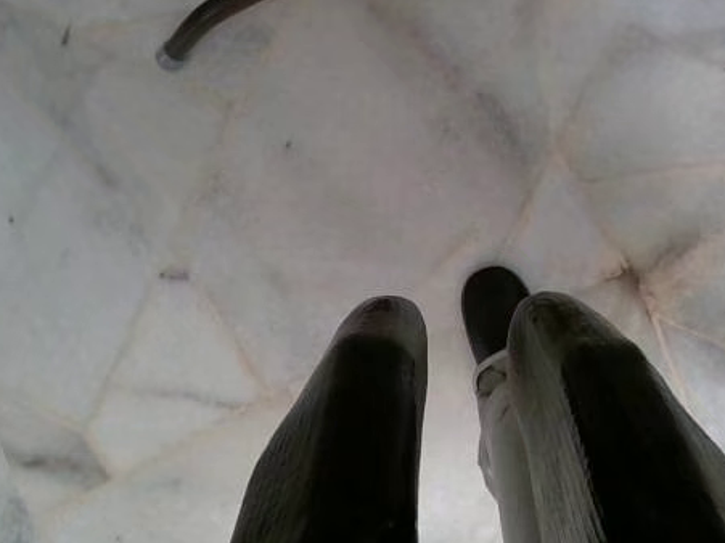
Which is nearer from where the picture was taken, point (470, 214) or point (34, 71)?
point (470, 214)

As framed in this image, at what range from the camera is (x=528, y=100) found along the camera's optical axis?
0.647 metres

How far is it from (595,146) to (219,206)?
396 mm

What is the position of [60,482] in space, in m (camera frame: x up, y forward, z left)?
(-0.237, 0.759, 0.336)

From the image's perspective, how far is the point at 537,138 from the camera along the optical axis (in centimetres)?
64.6

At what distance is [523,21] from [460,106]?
0.106m

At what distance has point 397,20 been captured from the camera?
67.3 centimetres

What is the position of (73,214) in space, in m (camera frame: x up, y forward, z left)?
(0.063, 0.749, 0.317)

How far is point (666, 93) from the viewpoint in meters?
0.622

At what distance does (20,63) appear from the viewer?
766 millimetres

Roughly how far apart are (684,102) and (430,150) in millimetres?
257

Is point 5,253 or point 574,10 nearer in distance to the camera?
point 574,10

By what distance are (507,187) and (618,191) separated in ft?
0.362

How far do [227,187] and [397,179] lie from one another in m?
0.183

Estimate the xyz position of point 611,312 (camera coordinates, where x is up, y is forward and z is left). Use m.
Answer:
(-0.041, 0.633, -0.249)

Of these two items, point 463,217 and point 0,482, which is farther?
point 0,482

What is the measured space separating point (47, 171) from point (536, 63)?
0.545 metres

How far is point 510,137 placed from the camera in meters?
0.651

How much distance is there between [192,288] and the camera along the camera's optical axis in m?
0.720

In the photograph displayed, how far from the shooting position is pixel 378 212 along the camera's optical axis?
2.224 ft

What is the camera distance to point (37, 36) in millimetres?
761
